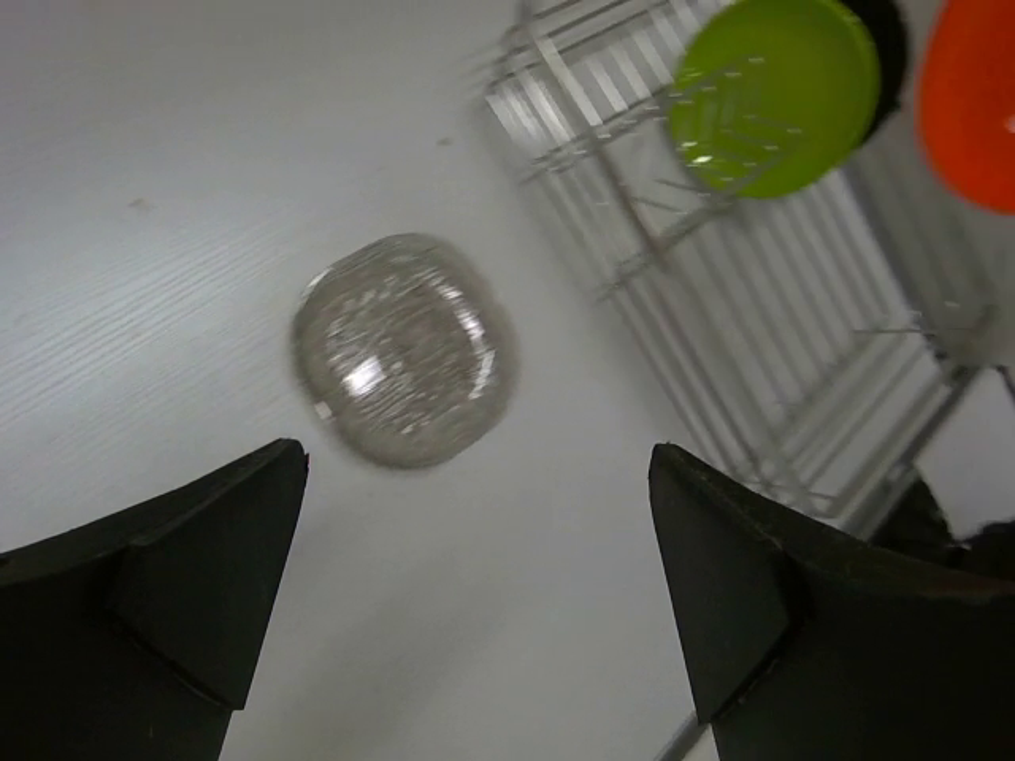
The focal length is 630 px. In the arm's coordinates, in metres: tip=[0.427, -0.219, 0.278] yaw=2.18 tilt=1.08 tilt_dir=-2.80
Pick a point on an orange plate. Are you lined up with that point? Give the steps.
Orange plate: pixel (968, 86)
Going straight down, the gripper lands at: (306, 463)
Error right in the picture ~ 0.233 m
Error up in the picture ~ 0.161 m
Picture right, in the arm's axes = (cos(yaw), sin(yaw)) = (cos(2.18), sin(2.18)) = (-0.572, 0.820)
Picture up, in the arm's axes = (-sin(yaw), cos(yaw)) = (-0.820, -0.572)
Move = error right * picture right + error up * picture up = 0.233 * (-0.572, 0.820) + 0.161 * (-0.820, -0.572) = (-0.265, 0.099) m
Goal = tip + move = (0.427, -0.219) + (-0.265, 0.099) = (0.162, -0.120) m
Length of the move = sqrt((-0.265)**2 + 0.099**2) = 0.283 m
Lined up (within 0.02 m)? 0.283 >= 0.02, so no
